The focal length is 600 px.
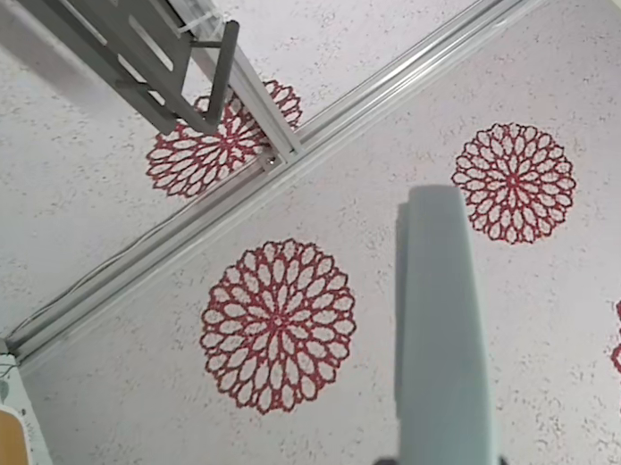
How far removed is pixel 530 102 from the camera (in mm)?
819

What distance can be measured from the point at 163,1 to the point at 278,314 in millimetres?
431

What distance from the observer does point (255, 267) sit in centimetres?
87.5

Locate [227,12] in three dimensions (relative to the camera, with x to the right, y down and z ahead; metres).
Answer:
(-0.082, -0.212, 0.623)

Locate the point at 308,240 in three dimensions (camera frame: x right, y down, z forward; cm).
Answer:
(0.2, 0.7, 86.2)

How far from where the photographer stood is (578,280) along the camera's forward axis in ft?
2.44

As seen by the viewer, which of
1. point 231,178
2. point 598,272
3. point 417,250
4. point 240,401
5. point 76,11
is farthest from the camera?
point 231,178

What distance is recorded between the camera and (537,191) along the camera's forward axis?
30.94 inches

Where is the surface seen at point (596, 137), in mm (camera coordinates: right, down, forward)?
(400, -124, 779)

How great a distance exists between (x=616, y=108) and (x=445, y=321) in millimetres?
834

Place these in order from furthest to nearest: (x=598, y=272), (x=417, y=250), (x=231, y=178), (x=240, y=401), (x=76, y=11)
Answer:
(x=231, y=178) → (x=240, y=401) → (x=598, y=272) → (x=76, y=11) → (x=417, y=250)

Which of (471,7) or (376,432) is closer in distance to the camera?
(376,432)

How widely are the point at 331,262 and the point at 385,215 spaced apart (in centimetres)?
9.5

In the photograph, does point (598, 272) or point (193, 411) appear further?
point (193, 411)

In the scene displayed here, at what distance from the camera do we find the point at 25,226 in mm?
756

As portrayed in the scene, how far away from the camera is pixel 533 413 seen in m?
0.73

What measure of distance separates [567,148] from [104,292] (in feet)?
2.14

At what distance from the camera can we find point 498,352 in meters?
0.75

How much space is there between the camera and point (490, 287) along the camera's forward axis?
2.544 feet

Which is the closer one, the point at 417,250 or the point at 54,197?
the point at 417,250

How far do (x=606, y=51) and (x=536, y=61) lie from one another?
0.349ft

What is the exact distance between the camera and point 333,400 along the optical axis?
31.52 inches

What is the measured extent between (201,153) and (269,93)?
114mm
